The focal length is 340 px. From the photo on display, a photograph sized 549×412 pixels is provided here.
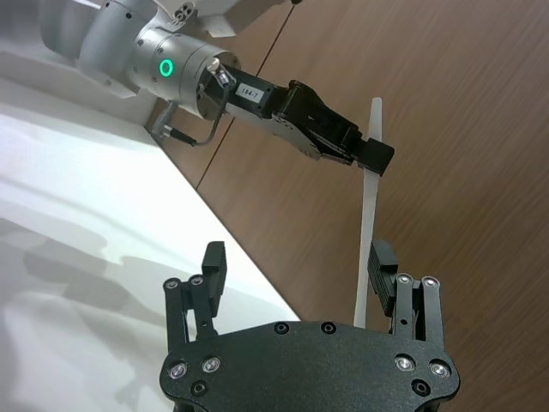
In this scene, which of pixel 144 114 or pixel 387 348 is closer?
pixel 387 348

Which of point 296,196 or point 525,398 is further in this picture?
point 296,196

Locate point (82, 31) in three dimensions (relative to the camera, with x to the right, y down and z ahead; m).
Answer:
(-0.172, -0.155, 0.296)

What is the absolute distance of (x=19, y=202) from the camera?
434 mm

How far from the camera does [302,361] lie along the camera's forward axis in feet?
0.378

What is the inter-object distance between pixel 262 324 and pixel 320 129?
337mm

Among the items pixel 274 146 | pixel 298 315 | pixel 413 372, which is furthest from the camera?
pixel 274 146

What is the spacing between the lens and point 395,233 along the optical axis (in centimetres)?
46.1

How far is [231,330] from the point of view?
16.84 inches

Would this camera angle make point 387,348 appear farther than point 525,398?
No

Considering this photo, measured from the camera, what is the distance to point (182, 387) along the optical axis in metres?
0.110

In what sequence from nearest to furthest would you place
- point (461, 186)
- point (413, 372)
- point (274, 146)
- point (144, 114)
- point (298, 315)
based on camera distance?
point (413, 372), point (461, 186), point (298, 315), point (274, 146), point (144, 114)

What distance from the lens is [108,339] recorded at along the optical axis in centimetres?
32.7

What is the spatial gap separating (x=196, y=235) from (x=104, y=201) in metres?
0.160

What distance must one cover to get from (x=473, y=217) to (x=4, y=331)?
0.488 metres

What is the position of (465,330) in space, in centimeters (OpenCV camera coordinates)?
(21.8, 14.3, 38.6)

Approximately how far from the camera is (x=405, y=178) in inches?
18.32

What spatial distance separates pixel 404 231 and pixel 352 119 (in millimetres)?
200

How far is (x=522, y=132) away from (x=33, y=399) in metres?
0.532

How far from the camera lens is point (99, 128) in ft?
2.731

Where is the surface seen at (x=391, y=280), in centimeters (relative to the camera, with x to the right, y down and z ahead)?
(5.3, 3.4, 15.4)

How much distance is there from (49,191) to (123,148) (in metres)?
0.336

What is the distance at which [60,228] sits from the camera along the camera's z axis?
16.96 inches
